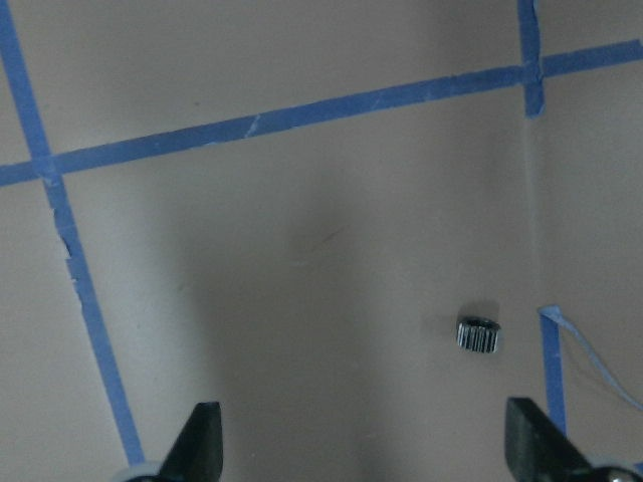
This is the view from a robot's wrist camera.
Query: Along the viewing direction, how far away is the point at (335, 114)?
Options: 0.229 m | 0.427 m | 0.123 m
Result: 0.229 m
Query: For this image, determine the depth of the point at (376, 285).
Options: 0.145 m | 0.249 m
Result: 0.249 m
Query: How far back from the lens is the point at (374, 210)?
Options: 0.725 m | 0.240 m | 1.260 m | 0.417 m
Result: 0.240 m
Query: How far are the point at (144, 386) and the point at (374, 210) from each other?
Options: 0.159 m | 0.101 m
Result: 0.159 m
